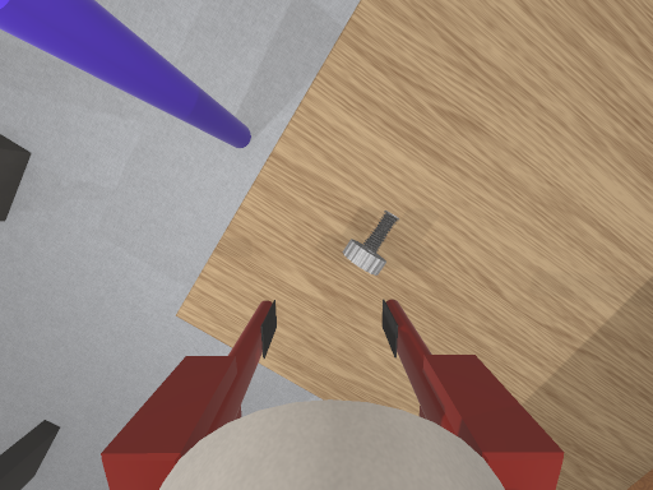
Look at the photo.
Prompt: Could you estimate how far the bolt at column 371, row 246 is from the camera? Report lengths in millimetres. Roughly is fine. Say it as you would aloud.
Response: Two hundred sixty-five millimetres.

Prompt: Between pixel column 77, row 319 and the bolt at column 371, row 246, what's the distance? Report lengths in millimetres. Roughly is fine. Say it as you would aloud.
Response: One thousand four hundred fifty-seven millimetres.

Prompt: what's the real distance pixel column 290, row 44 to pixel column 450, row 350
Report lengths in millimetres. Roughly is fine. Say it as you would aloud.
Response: One thousand thirty-eight millimetres.

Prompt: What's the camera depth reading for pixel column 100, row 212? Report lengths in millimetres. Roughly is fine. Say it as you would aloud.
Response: Nine hundred sixty-eight millimetres.

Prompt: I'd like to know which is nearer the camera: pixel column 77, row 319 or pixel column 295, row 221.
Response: Pixel column 295, row 221.

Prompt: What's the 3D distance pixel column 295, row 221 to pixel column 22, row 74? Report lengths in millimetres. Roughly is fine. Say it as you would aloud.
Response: One thousand three hundred forty-seven millimetres.

